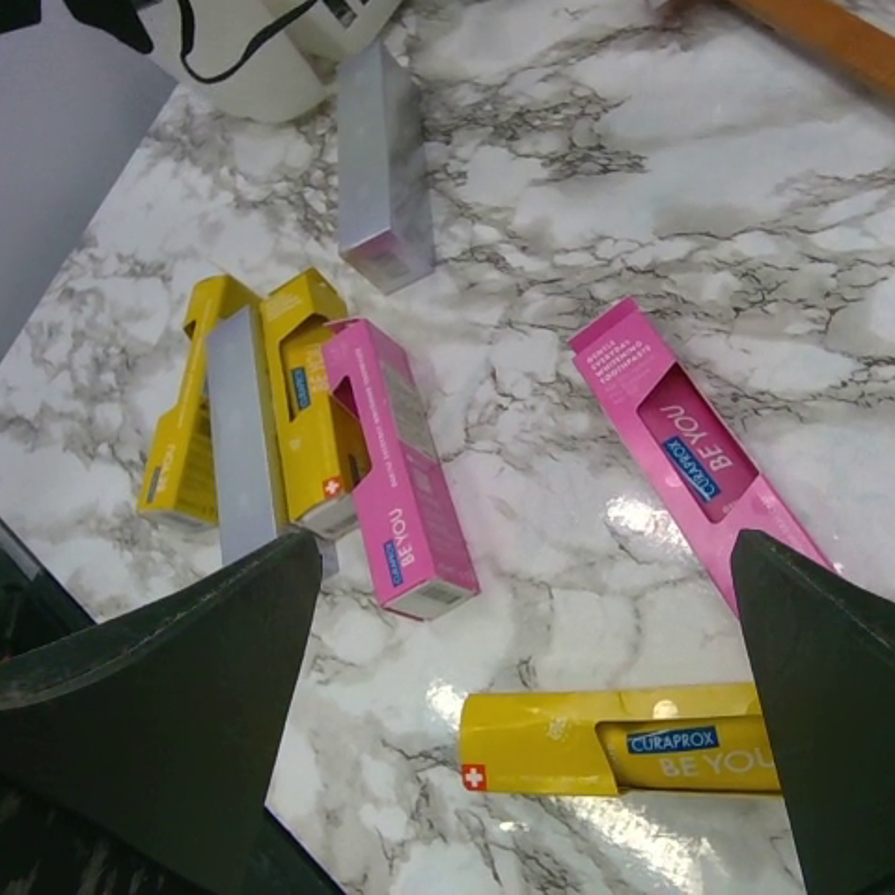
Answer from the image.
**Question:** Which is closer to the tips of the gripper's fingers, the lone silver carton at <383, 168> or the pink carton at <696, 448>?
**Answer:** The pink carton

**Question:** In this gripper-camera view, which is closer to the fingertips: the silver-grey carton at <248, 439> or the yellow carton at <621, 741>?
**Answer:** The yellow carton

